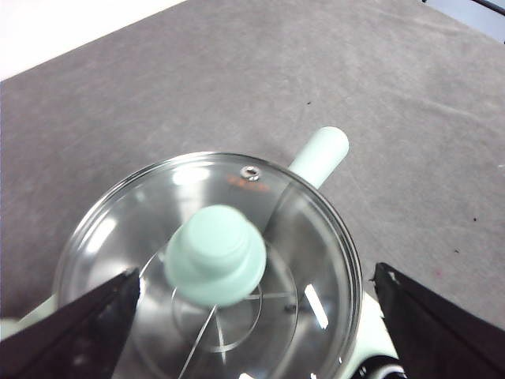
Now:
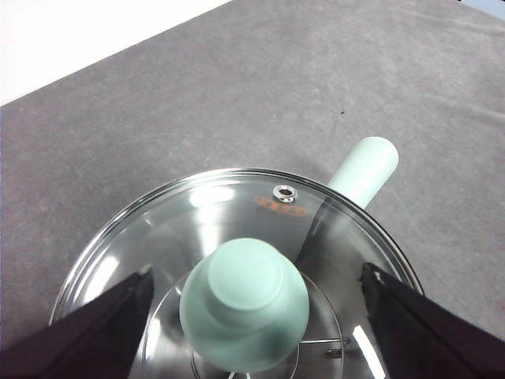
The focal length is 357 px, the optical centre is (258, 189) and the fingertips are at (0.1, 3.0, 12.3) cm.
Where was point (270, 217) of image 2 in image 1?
[239, 193]
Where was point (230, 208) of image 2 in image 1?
[205, 186]
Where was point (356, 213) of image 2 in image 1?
[308, 190]
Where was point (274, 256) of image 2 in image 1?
[240, 218]
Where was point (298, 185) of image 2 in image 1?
[262, 167]
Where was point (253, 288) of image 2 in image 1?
[223, 241]
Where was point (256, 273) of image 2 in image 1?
[225, 230]
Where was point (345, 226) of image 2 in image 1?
[301, 202]
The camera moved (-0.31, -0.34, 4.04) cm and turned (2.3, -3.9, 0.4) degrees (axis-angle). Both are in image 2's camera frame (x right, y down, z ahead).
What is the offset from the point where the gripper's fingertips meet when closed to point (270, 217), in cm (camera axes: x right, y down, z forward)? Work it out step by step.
Match in image 1: (239, 193)
Lens distortion: small
Corrected for the turn = (239, 193) rotated by (-2.3, 3.9, -0.4) degrees = (263, 207)
Parallax in y = 207 − 217 = -10 px
Pixels from centre = 207 − 189 = 18 px
Depth = (focal length × move down − pixels from centre × move ahead) / parallax = (357 × (-0.34) − 18 × 4.04) / (-10) = (-121.38 − 72.72) / (-10) = -194.1 / (-10) = 19.4 cm
Right of the camera = (x − centre x) × depth / focal length = (270 − 258) × 19.4 / 357 = 0.7 cm
Down from the camera = (y − centre y) × depth / focal length = (217 − 189) × 19.4 / 357 = 1.5 cm
Offset = (right, down, depth) − fingertips = (0.7, 1.5, 19.4) − (0.1, 3.0, 12.3) = (0.6, -1.5, 7.1) cm
Is that point where the fingertips would close? no
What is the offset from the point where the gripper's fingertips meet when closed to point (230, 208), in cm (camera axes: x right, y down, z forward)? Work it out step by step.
Match in image 1: (205, 186)
Lens distortion: small
Corrected for the turn = (205, 186) rotated by (-2.3, 3.9, -0.4) degrees = (230, 201)
Parallax in y = 201 − 208 = -7 px, too small to triangulate
Estimated depth ≈ 19.4 cm
Right of the camera = (x − centre x) × depth / focal length = (230 − 258) × 19.4 / 357 = -1.5 cm
Down from the camera = (y − centre y) × depth / focal length = (208 − 189) × 19.4 / 357 = 1.0 cm
Offset = (right, down, depth) − fingertips = (-1.5, 1.0, 19.4) − (0.1, 3.0, 12.3) = (-1.6, -2.0, 7.1) cm
Is that point where the fingertips would close? no
